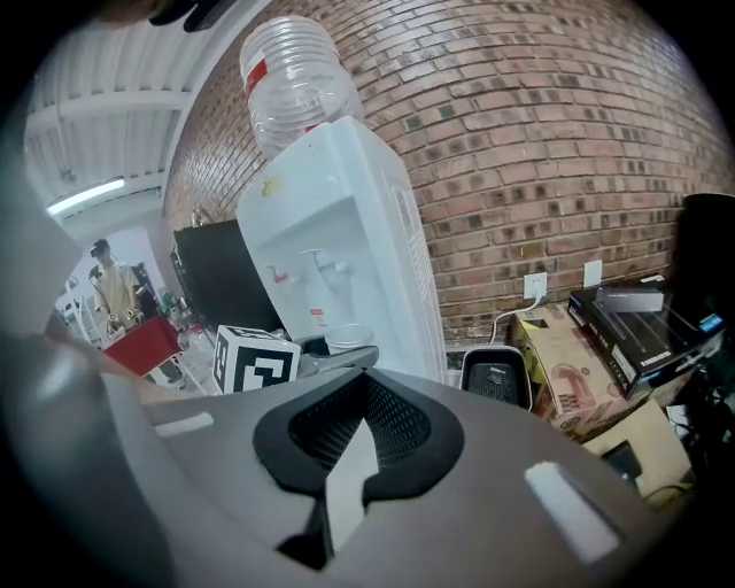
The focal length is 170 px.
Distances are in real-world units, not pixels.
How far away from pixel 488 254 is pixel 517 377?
407 mm

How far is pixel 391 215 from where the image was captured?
0.698 feet

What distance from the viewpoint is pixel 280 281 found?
0.32 metres

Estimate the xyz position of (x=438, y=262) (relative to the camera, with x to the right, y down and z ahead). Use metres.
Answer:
(0.244, -0.102, 0.573)

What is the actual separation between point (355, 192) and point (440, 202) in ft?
1.38

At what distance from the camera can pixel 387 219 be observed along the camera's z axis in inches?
7.85

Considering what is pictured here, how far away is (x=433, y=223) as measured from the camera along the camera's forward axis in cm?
52.3

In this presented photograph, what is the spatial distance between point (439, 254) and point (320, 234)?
451 mm

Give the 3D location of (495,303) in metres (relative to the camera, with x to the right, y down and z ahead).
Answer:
(0.464, 0.044, 0.547)

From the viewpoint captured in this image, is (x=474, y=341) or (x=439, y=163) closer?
(x=439, y=163)

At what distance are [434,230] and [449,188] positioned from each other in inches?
5.46

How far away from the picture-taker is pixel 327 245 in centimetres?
24.1

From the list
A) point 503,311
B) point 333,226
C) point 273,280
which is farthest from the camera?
point 503,311

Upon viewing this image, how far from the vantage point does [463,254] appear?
52.7 cm

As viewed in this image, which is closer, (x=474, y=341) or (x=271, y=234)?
(x=271, y=234)

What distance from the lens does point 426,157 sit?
0.44 meters

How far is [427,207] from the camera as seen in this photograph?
0.51 meters

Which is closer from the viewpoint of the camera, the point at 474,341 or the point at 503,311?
the point at 503,311

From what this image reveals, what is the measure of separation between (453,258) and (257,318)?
3.366ft

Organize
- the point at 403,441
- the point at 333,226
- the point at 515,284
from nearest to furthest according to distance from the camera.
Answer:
the point at 403,441, the point at 333,226, the point at 515,284

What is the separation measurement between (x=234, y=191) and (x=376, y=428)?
1.28m

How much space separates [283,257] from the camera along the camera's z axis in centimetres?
28.7

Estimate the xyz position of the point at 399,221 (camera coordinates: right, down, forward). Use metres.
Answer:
(0.045, -0.103, 0.240)
